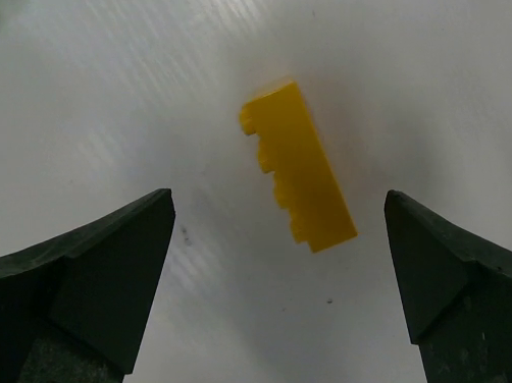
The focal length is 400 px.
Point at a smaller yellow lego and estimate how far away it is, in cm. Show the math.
Location: (290, 151)
Endpoints: (264, 94), (327, 248)
Size in pixels = √((327 - 264)² + (248 - 94)²) = 166 px
True size ≈ 6.8 cm
Depth = focal length × true size / size in pixels = 400 × 6.8 / 166 = 16.4 cm
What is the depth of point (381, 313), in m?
0.197
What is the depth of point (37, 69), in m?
0.157
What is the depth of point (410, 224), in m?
0.115
